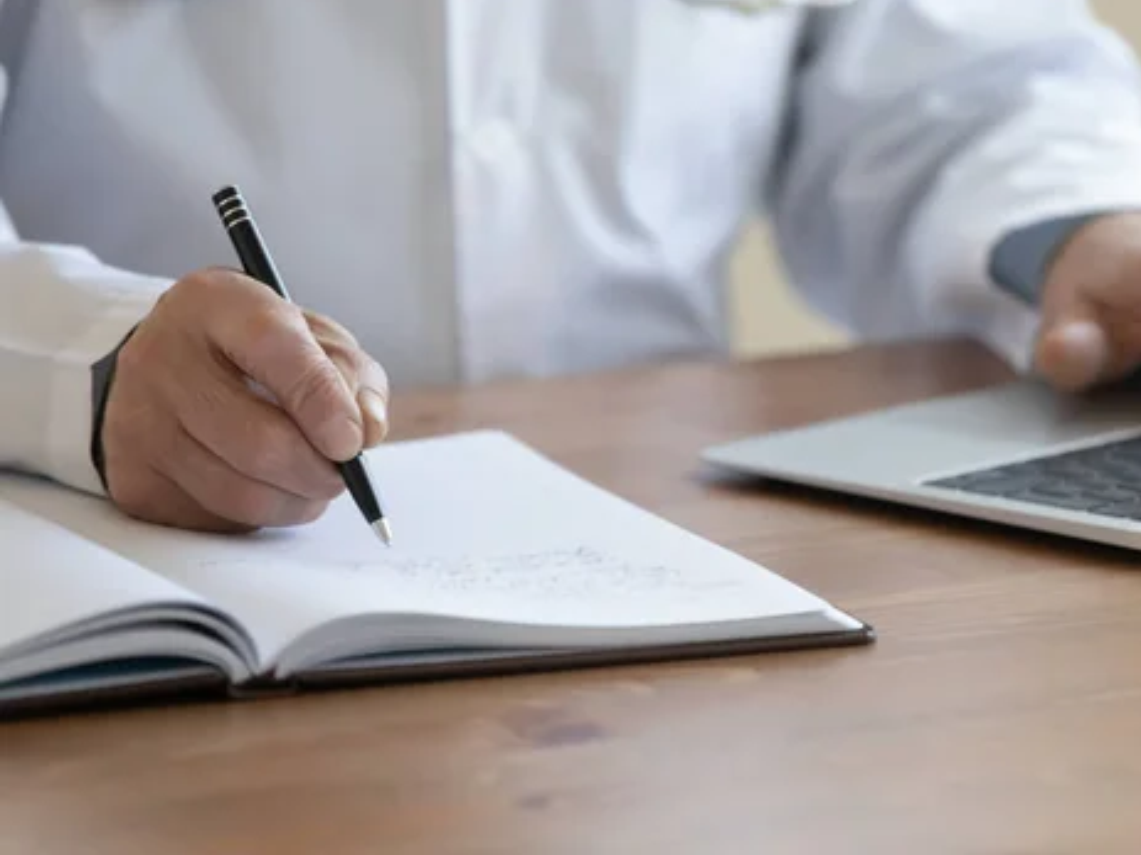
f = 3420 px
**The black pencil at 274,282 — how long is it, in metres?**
I'd say 0.130 metres.

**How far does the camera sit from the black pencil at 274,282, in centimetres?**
It's 112.9 centimetres away.

